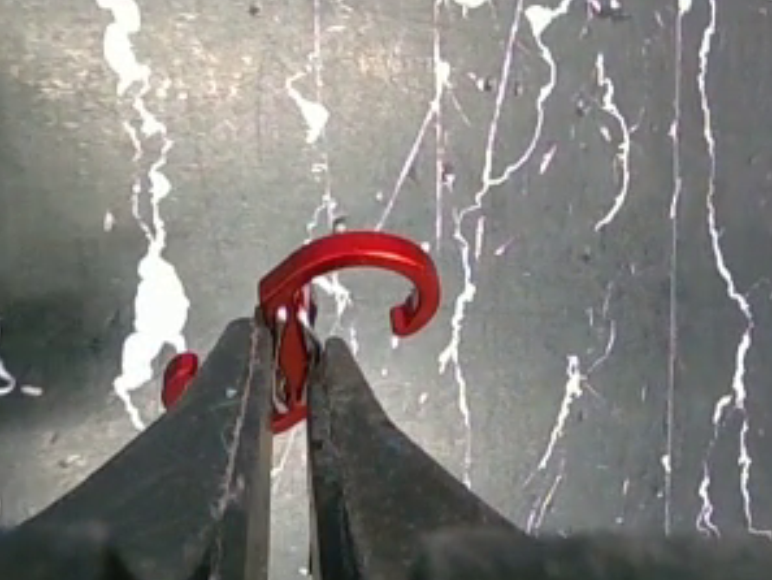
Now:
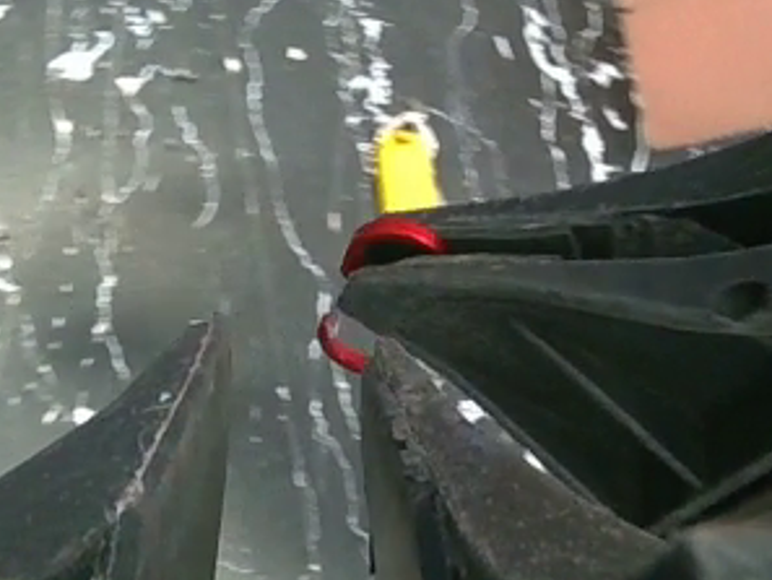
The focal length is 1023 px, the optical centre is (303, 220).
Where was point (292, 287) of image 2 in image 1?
[709, 323]
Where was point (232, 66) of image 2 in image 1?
[682, 1]
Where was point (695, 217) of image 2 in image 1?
moved
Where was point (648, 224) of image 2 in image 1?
out of view
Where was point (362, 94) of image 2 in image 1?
out of view
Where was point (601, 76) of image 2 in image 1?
out of view
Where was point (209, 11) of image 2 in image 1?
out of view
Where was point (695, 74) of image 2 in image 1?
out of view
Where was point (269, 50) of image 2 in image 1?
out of view
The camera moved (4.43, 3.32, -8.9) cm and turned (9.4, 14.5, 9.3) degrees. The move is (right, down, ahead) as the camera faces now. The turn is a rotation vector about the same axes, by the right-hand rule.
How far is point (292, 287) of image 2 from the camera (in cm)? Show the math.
Match in image 1: (709, 323)
Lens distortion: small
Without the rotation = (709, 323) rotated by (-9.4, -14.5, -9.3) degrees = (462, 440)
Shift in x = 462 − 292 = 170 px
Pixels from centre = 462 − 303 = 159 px
Depth = (focal length × move right − pixels from centre × move ahead) / shift = (1023 × 4.43 − 159 × (-8.9)) / 170 = (4531.89 − (-1415.1)) / 170 = 5946.99 / 170 = 35.0 cm
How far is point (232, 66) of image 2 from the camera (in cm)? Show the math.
Match in image 1: (682, 1)
Lens distortion: small
Without the rotation = (682, 1) rotated by (-9.4, -14.5, -9.3) degrees = (379, 146)
Shift in x = 379 − 232 = 147 px
Pixels from centre = 379 − 303 = 76 px
Depth = (focal length × move right − pixels from centre × move ahead) / shift = (1023 × 4.43 − 76 × (-8.9)) / 147 = (4531.89 − (-676.4)) / 147 = 5208.29 / 147 = 35.4 cm
